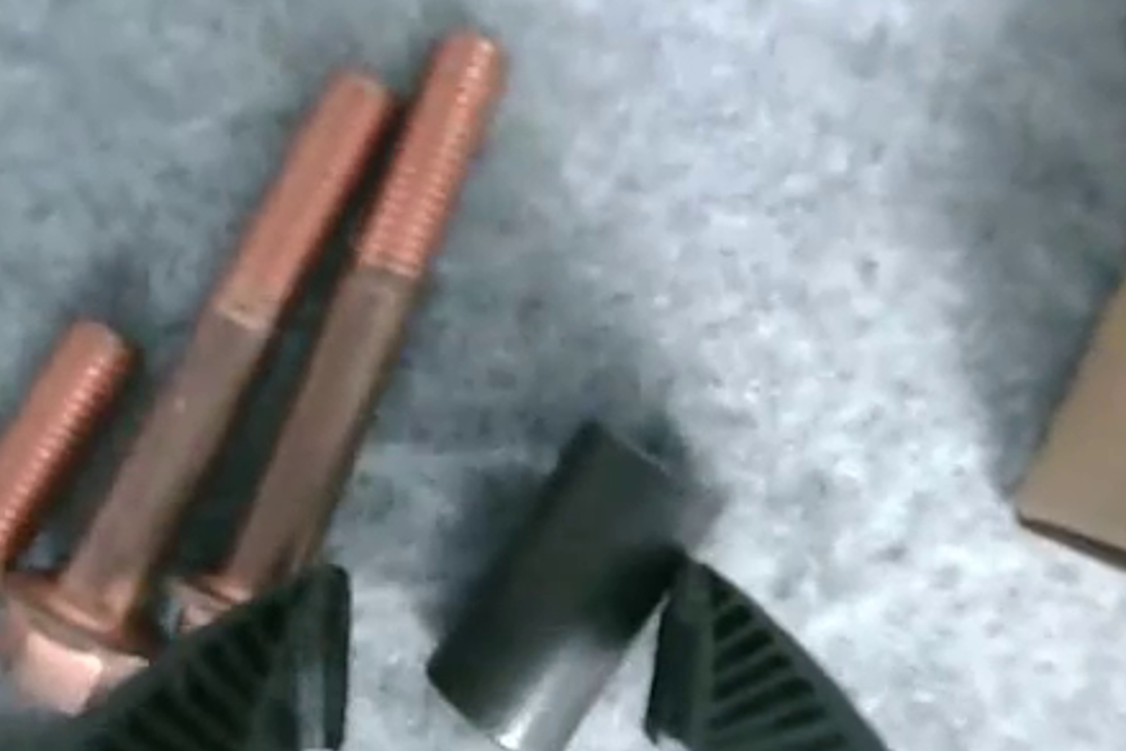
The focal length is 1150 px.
Q1. What is the longest dimension of the black sleeve? Answer in a sentence.
A1. Measured end to end, the black sleeve is approximately 35 millimeters.

Q2. Measure the width of the black sleeve from the image. Answer in a sentence.
A2. To grasp the black sleeve, the gripper must open about 17 millimeters.

